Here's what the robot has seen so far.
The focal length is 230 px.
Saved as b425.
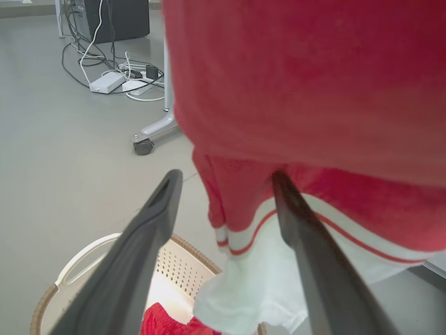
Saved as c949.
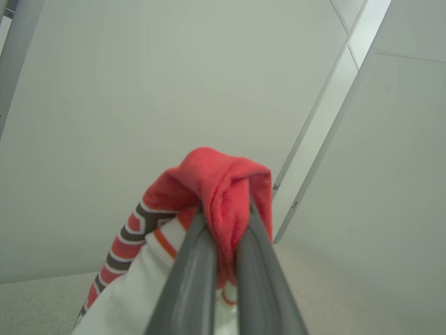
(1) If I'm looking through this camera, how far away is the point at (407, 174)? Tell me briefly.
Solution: Approximately 77.7cm.
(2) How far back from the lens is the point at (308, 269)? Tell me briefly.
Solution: Looks like 68.0cm.
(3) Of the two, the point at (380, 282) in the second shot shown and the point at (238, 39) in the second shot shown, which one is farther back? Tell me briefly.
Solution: Probably the point at (380, 282) in the second shot shown.
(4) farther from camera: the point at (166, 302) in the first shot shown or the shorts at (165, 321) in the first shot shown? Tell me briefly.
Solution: The more distant is the point at (166, 302) in the first shot shown.
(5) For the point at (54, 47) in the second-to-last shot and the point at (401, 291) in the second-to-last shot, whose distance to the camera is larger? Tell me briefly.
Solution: It's the point at (54, 47) in the second-to-last shot.
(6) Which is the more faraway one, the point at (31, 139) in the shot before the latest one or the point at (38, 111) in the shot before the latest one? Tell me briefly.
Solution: My answer is the point at (38, 111) in the shot before the latest one.
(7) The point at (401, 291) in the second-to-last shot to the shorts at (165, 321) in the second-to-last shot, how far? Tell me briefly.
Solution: ~57.7cm
